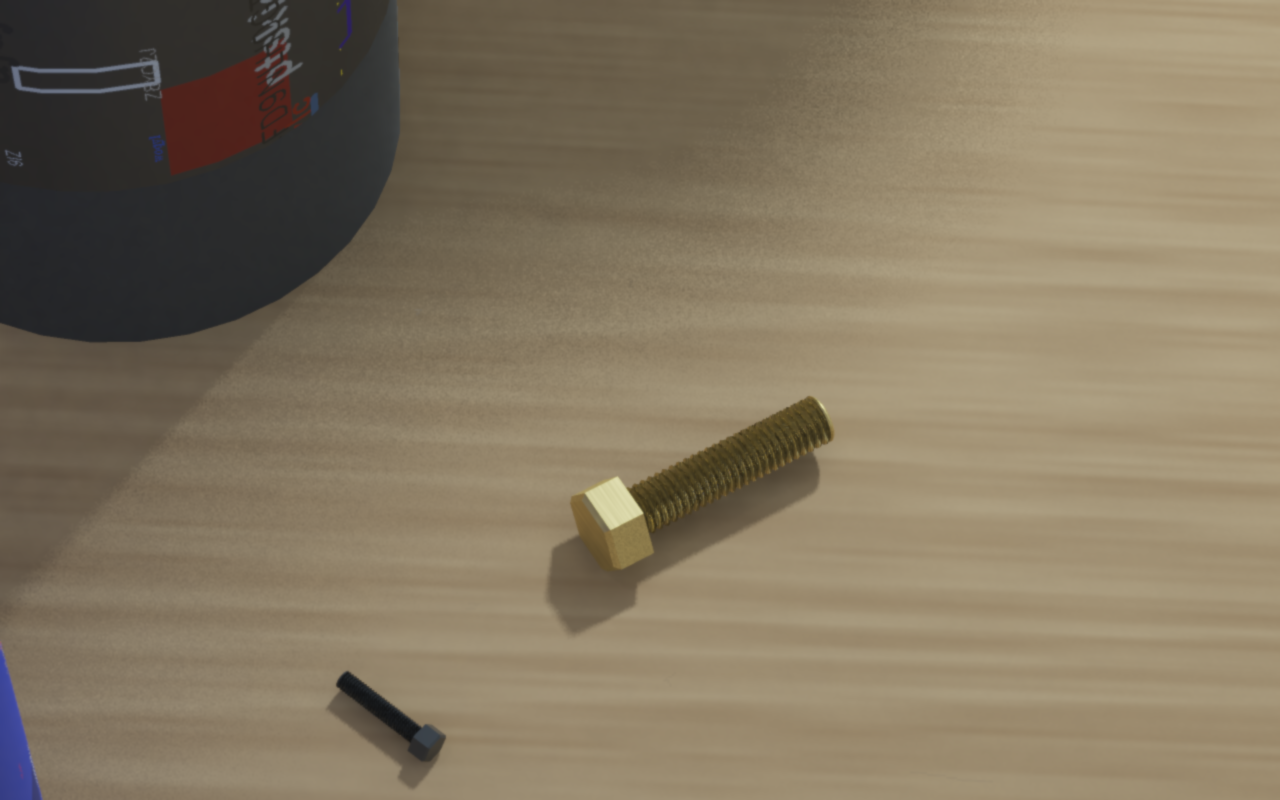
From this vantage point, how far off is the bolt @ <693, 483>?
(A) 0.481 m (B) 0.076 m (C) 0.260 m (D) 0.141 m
(A)
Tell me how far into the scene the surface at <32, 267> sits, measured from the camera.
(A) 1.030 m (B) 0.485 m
(B)
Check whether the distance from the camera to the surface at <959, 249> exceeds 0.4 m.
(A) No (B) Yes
(B)
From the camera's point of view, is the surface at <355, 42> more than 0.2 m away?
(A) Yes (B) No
(A)
